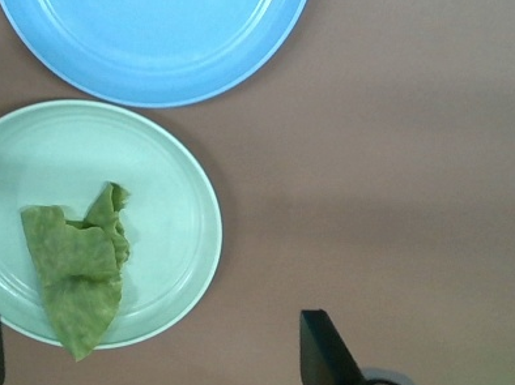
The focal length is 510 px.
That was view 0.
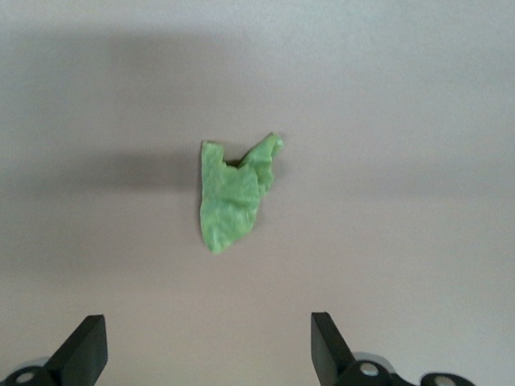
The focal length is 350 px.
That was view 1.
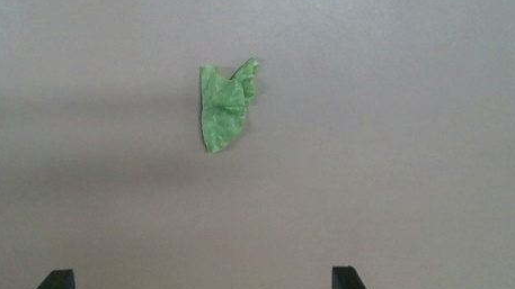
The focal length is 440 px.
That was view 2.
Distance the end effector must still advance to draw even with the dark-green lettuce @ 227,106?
I'd say 16.3 inches.
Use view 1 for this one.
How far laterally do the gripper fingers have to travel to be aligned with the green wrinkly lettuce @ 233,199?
I'd say 0.5 inches right.
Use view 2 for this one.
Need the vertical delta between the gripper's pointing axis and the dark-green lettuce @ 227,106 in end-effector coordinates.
Go 0.9 inches up.
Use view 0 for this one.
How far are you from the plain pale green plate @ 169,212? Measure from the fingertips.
The gap is 8.3 inches.
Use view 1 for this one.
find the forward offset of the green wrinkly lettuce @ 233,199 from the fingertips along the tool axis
About 7.1 inches, forward only.
